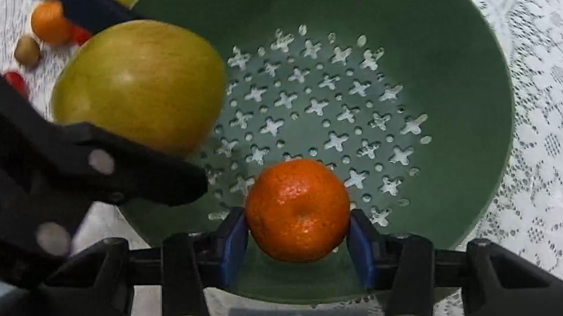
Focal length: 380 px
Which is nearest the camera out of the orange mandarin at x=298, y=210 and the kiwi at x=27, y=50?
I'd say the orange mandarin.
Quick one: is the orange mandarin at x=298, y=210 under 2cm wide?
No
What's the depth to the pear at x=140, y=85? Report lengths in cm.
Around 10.9cm.
